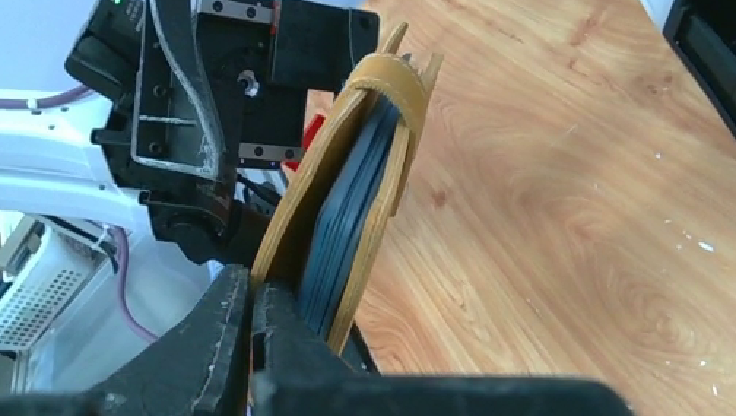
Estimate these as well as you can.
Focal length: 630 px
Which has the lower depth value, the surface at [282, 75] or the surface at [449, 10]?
the surface at [282, 75]
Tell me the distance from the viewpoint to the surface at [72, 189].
approx. 19.8 inches
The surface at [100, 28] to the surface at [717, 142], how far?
approx. 14.8 inches
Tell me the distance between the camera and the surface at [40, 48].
approx. 28.2 inches
